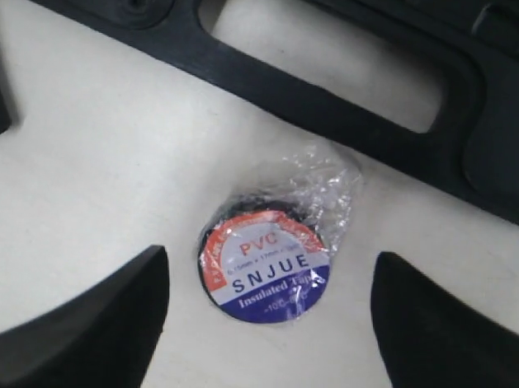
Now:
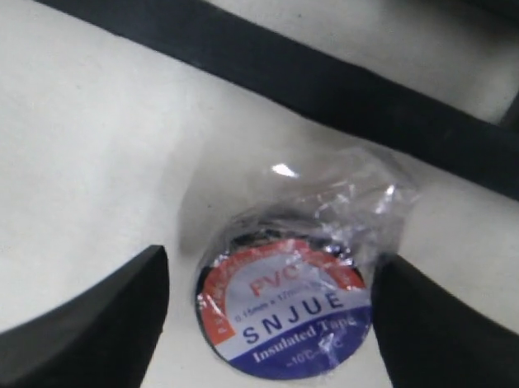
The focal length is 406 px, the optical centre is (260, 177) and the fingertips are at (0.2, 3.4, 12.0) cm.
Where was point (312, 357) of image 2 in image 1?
[283, 306]
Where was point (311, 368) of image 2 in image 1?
[282, 314]
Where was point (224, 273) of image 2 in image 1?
[221, 235]
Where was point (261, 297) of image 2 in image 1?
[248, 256]
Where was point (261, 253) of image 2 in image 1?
[250, 220]
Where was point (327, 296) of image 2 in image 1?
[297, 258]
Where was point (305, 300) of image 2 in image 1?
[281, 260]
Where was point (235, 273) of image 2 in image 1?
[230, 236]
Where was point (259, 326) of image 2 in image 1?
[245, 279]
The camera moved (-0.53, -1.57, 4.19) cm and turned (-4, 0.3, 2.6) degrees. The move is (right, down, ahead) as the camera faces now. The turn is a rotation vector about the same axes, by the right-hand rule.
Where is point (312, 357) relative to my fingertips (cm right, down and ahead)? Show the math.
Same point in image 1: (283, 306)
Lens distortion: small
Corrected for the turn = (283, 306) rotated by (4, -0.3, -2.6) degrees = (286, 274)
Shift in y = 274 - 357 = -83 px
Pixels from centre = 274 - 177 = 97 px
Depth = (focal length * move down - pixels from centre * move ahead) / shift = (406 * (-1.57) - 97 * 4.19) / (-83) = (-637.42 - 406.43) / (-83) = -1043.85 / (-83) = 12.6 cm
Right of the camera = (x - centre x) * depth / focal length = (312 - 260) * 12.6 / 406 = 1.6 cm
Down from the camera = (y - centre y) * depth / focal length = (357 - 177) * 12.6 / 406 = 5.6 cm
From the fingertips = (right, down, depth) - fingertips = (1.6, 5.6, 12.6) - (0.2, 3.4, 12.0) = (1.4, 2.2, 0.6) cm
Would the fingertips close on that exact spot? no
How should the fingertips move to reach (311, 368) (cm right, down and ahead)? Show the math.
Same point in image 1: (282, 314)
Lens distortion: small
Corrected for the turn = (282, 314) rotated by (4, -0.3, -2.6) degrees = (285, 282)
Shift in y = 282 - 368 = -86 px
Pixels from centre = 282 - 177 = 105 px
Depth = (focal length * move down - pixels from centre * move ahead) / shift = (406 * (-1.57) - 105 * 4.19) / (-86) = (-637.42 - 439.95) / (-86) = -1077.37 / (-86) = 12.5 cm
Right of the camera = (x - centre x) * depth / focal length = (311 - 260) * 12.5 / 406 = 1.6 cm
Down from the camera = (y - centre y) * depth / focal length = (368 - 177) * 12.5 / 406 = 5.9 cm
From the fingertips = (right, down, depth) - fingertips = (1.6, 5.9, 12.5) - (0.2, 3.4, 12.0) = (1.4, 2.5, 0.5) cm
Would the fingertips close on that exact spot? no
